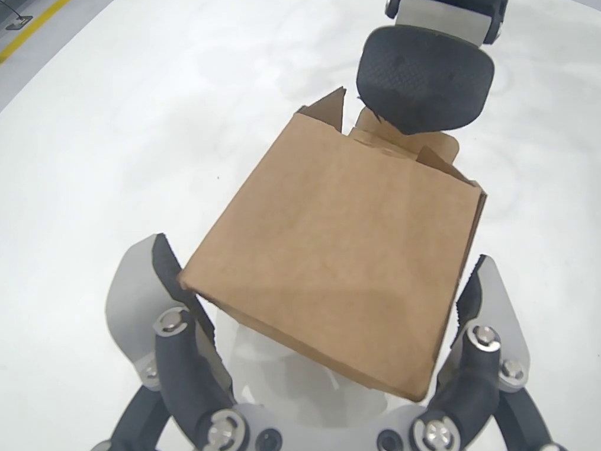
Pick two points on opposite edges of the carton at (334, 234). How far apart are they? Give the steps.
Actual span ≈ 8.1 cm
Endpoints: (247, 178), (450, 309)
Span in the image = √((450 - 247)² + (309 - 178)²) = 242 px
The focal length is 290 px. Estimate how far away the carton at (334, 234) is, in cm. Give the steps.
Distance = focal length · actual span / span in the image = 290 · 8.1 / 242 = 9.7 cm
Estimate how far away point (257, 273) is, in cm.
8.6
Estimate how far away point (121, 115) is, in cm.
21.5
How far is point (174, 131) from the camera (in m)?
0.21
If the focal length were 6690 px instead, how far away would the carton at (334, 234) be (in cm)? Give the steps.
Distance = focal length · actual span / span in the image = 6690 · 8.1 / 242 = 223.9 cm
